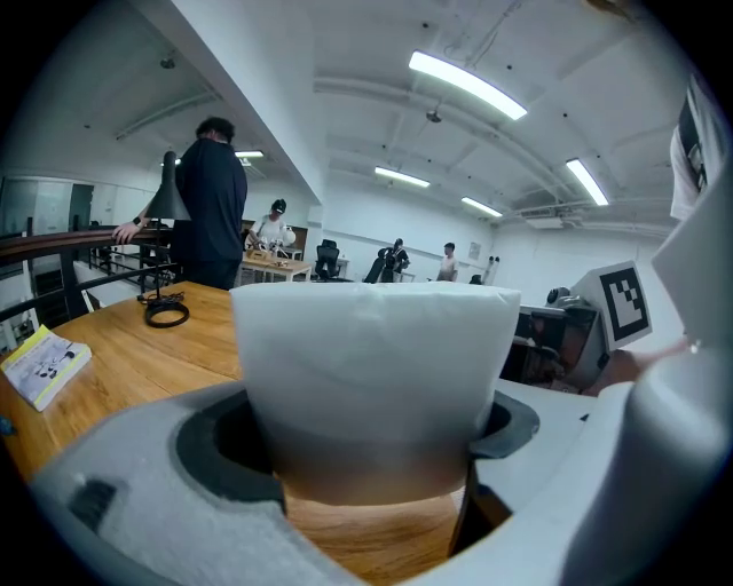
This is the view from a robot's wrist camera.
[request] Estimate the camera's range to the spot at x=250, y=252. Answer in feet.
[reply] about 6.0 feet
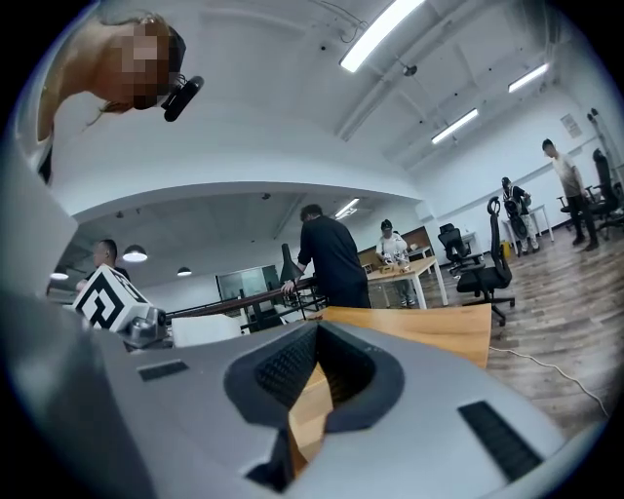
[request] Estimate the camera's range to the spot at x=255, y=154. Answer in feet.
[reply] about 5.1 feet
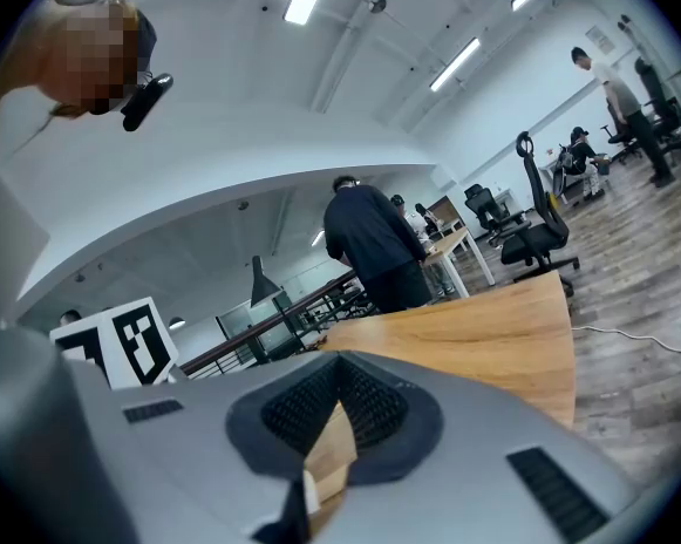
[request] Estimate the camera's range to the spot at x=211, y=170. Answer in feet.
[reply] about 4.1 feet
